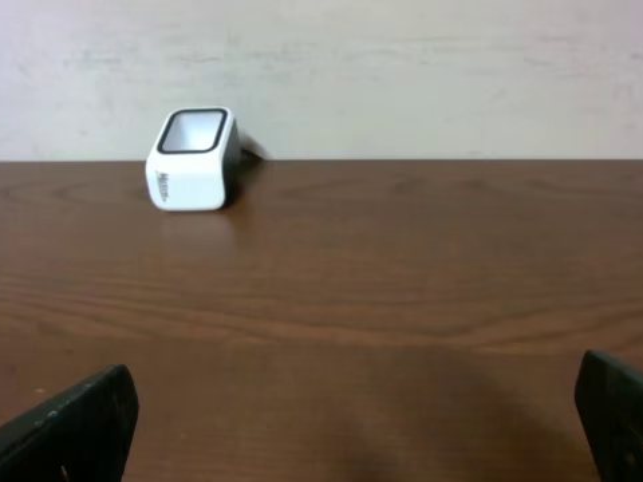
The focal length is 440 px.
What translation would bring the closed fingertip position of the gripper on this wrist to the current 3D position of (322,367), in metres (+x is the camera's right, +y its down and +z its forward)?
(-0.005, 0.053, 0.205)

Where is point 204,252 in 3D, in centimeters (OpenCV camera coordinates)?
(-11.3, 1.1, 43.1)

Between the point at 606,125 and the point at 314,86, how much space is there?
36.7 centimetres

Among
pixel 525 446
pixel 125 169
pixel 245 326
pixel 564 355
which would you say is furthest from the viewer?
pixel 125 169

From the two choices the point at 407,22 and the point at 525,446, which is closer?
the point at 525,446

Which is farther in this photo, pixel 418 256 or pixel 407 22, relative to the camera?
pixel 407 22

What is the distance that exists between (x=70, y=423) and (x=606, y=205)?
0.51 meters

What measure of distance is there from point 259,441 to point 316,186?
0.33 meters

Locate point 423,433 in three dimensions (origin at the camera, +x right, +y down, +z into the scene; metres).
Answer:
(0.060, 0.113, 0.251)

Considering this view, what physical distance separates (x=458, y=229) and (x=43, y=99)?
585 millimetres

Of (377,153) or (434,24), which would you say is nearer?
(434,24)

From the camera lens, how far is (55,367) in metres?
0.32

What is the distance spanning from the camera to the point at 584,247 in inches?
15.15

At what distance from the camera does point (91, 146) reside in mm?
647

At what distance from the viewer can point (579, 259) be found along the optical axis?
0.37m

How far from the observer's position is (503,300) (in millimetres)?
337

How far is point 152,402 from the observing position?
0.950 ft

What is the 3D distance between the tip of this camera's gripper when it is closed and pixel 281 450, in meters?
0.18

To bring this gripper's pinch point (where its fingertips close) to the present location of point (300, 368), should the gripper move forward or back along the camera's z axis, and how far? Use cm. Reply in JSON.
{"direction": "forward", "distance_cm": 20.6}

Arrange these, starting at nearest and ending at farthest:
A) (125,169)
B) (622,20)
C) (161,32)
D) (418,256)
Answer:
(418,256) → (622,20) → (161,32) → (125,169)

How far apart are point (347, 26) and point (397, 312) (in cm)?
35.1

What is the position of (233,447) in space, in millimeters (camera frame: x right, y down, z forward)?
(-51, 121, 257)

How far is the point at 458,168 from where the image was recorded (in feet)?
1.78

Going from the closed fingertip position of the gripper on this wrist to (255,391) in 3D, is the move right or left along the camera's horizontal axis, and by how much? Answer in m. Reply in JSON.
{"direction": "left", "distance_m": 0.049}

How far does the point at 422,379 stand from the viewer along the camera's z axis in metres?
0.28

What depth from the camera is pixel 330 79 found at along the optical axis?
54.0 cm

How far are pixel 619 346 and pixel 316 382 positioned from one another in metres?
0.21
